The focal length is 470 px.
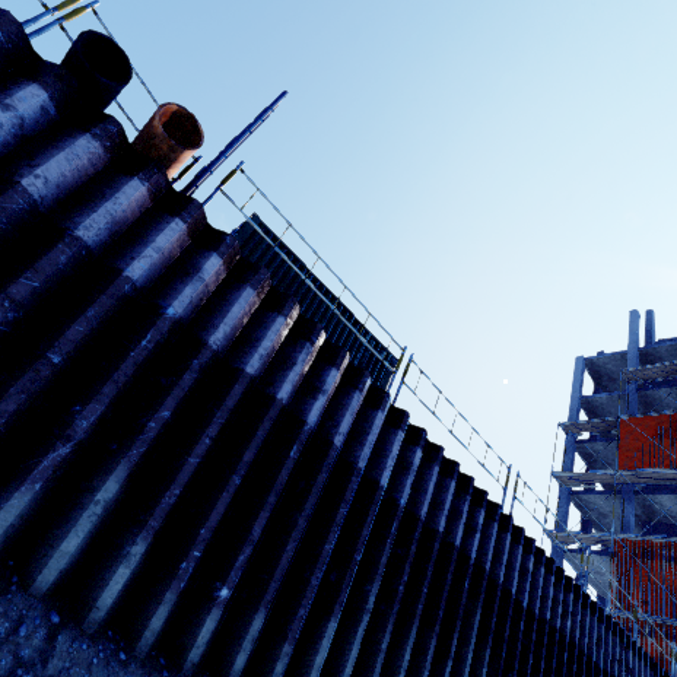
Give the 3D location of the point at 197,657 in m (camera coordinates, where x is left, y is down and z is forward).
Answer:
(1.28, 2.96, 4.25)

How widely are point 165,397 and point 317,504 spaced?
227cm

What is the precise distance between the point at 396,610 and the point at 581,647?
21.4 feet

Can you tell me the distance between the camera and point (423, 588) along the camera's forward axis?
639 centimetres

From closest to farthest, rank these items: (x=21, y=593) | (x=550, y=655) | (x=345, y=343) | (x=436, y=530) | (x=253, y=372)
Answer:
(x=21, y=593)
(x=253, y=372)
(x=436, y=530)
(x=550, y=655)
(x=345, y=343)

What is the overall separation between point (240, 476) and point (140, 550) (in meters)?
1.13

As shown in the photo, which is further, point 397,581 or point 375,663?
point 397,581

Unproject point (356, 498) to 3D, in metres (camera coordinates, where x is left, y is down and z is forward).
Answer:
(-0.27, 2.17, 6.14)

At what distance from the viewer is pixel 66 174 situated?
463cm

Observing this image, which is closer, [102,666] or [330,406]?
[102,666]

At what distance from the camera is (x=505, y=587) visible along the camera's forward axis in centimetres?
792

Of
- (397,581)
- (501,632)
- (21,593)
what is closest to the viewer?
(21,593)

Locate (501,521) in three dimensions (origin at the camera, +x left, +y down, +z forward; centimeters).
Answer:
(-311, 349, 831)

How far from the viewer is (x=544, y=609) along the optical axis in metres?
8.58

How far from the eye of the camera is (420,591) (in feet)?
20.9

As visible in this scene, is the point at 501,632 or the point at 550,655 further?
the point at 550,655

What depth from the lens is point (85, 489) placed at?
13.5ft

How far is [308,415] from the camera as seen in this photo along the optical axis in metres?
5.76

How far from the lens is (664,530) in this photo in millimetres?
27064

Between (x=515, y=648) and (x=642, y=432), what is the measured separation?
79.6 feet

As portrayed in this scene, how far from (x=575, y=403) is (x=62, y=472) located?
36005mm

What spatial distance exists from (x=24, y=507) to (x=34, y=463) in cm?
33

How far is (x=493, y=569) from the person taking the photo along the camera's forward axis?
25.5 ft
